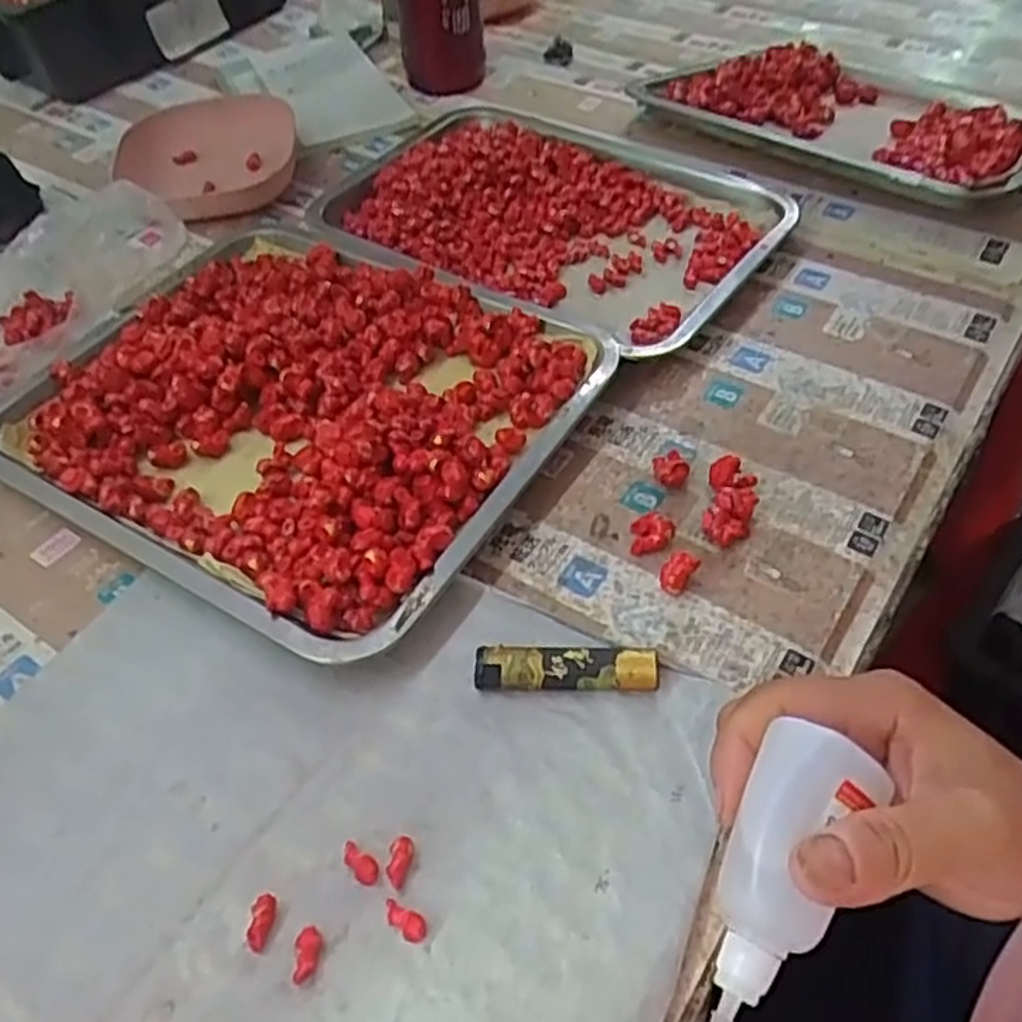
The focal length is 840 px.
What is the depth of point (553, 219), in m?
0.609
